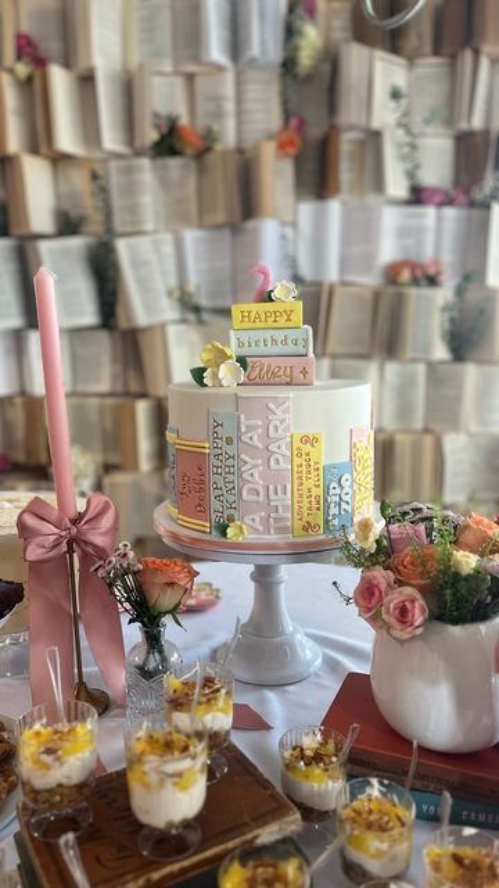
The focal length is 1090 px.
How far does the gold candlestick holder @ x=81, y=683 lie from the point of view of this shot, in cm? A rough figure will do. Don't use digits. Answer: One hundred centimetres.
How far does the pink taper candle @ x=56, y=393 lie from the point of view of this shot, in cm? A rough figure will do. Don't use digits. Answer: Ninety-six centimetres.
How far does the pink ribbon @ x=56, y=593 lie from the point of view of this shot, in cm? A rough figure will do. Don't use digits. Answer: Ninety-nine centimetres.
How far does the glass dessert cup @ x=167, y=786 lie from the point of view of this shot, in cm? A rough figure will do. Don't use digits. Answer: Seventy-seven centimetres.
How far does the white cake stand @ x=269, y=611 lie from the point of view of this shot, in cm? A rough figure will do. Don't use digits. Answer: One hundred twelve centimetres.
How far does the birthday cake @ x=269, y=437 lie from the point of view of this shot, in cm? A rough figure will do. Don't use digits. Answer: One hundred five centimetres.
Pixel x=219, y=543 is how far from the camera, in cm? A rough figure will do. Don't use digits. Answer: One hundred six centimetres.
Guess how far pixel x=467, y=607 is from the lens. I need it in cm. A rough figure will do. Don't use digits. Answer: Eighty-eight centimetres.
